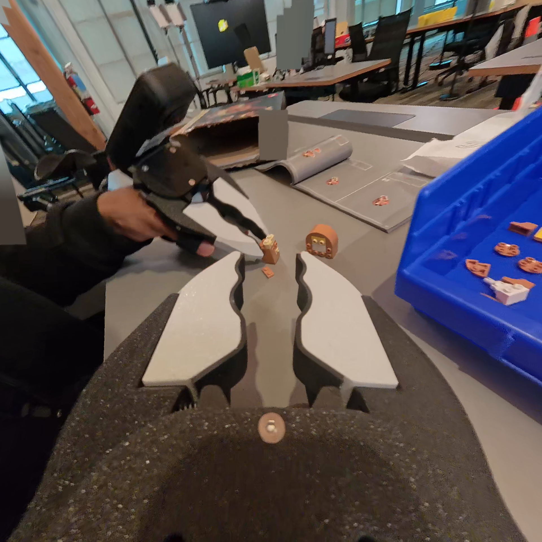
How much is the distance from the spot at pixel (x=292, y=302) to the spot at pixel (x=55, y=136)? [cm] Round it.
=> About 240 centimetres
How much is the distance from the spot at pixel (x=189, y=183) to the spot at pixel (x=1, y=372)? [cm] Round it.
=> About 20 centimetres
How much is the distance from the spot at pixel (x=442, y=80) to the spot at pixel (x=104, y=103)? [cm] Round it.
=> About 638 centimetres
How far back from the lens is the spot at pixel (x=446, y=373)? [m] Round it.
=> About 0.15 metres
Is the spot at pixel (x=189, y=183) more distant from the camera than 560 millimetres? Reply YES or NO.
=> NO
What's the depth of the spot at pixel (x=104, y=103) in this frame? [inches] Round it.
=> About 188 inches
